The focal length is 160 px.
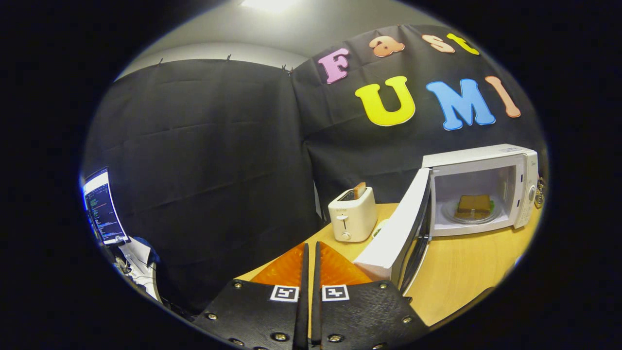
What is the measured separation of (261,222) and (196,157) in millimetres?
533

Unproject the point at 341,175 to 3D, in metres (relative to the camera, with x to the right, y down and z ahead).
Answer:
(0.166, -0.039, 0.981)

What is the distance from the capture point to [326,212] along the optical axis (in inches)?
44.15

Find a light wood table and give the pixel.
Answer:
(461, 271)

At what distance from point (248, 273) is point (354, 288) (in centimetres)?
47.8

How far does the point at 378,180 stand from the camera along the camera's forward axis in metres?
0.840

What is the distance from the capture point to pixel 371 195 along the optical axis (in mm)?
548

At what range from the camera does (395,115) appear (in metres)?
0.687

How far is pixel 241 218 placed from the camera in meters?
0.748

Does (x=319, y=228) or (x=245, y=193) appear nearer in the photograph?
(x=245, y=193)

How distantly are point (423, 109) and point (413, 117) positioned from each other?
78 mm

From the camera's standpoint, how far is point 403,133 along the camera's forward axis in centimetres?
69.0

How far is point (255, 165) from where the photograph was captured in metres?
0.832

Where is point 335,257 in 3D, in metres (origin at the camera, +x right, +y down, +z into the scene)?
(0.016, 0.071, 0.114)

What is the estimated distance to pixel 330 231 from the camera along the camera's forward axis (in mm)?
628

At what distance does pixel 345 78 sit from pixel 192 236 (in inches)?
52.81

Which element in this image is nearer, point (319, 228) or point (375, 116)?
point (375, 116)

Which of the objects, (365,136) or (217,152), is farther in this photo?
(365,136)
